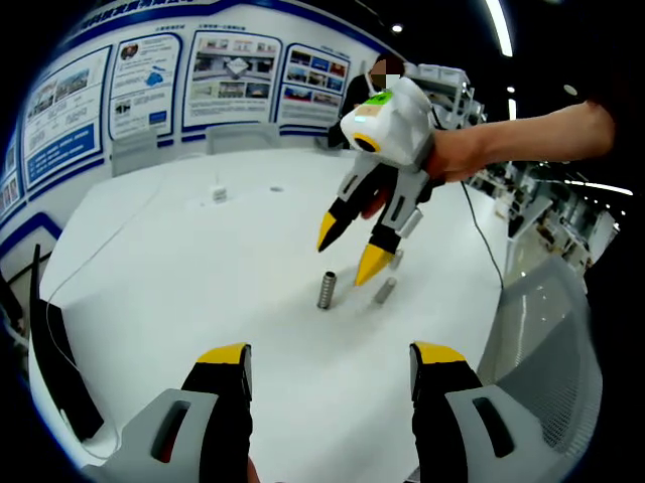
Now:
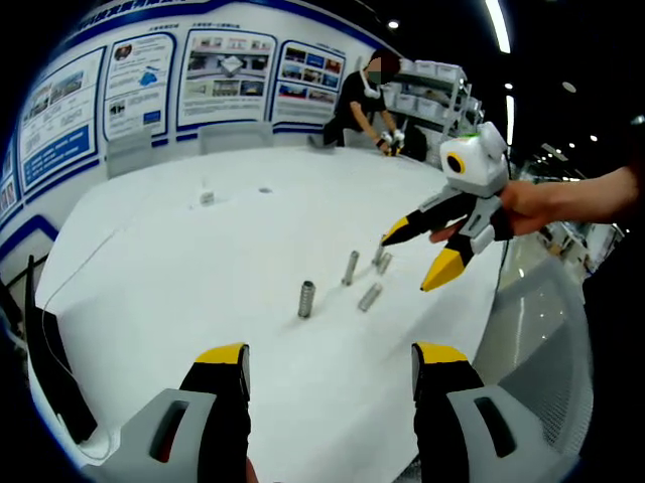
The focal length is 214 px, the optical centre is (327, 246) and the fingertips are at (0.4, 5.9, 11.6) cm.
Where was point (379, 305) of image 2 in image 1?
[393, 299]
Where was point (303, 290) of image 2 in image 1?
[325, 280]
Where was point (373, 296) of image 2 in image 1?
[387, 290]
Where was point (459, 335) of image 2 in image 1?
[468, 330]
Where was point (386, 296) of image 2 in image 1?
[400, 290]
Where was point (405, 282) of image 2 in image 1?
[416, 277]
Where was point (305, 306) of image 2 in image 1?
[326, 297]
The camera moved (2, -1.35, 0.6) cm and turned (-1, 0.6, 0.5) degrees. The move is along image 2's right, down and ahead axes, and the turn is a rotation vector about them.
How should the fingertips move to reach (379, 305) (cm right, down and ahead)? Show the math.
Match in image 1: (393, 299)
Lens distortion: too large to triangulate
Depth by eye ≈ 29.4 cm
Right of the camera ≈ 7.5 cm
Down from the camera ≈ 8.5 cm
Offset = (right, down, depth) - fingertips = (7.5, 8.5, 29.4) - (0.4, 5.9, 11.6) = (7.1, 2.6, 17.8) cm
Would the fingertips close on that exact spot? no
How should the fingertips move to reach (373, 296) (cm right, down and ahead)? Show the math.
Match in image 1: (387, 290)
Lens distortion: too large to triangulate
Depth by eye ≈ 30.0 cm
Right of the camera ≈ 6.7 cm
Down from the camera ≈ 7.2 cm
Offset = (right, down, depth) - fingertips = (6.7, 7.2, 30.0) - (0.4, 5.9, 11.6) = (6.3, 1.3, 18.4) cm
Would the fingertips close on that exact spot? no
